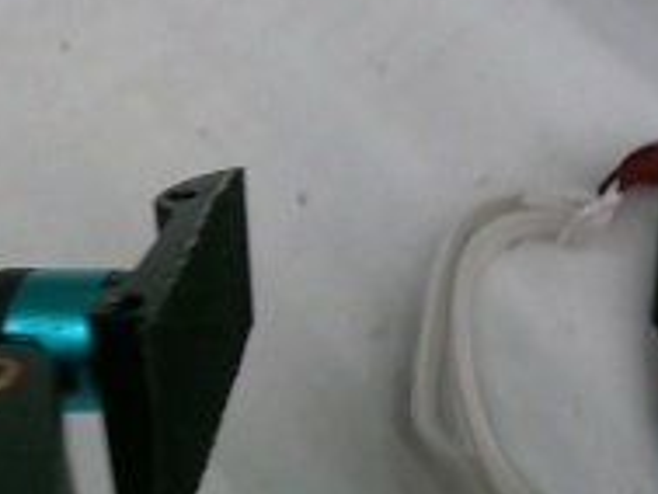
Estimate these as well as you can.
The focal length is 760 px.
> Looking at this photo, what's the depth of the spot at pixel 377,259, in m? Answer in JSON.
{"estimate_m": 0.154}
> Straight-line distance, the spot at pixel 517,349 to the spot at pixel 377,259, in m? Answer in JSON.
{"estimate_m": 0.033}
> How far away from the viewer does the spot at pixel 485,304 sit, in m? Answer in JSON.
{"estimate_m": 0.149}
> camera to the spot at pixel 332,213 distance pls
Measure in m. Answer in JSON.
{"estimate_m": 0.157}
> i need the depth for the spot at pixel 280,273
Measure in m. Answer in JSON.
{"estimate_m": 0.155}
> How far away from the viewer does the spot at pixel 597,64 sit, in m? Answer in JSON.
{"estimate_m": 0.163}
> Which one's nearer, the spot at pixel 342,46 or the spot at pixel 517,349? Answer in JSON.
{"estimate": "spot at pixel 517,349"}
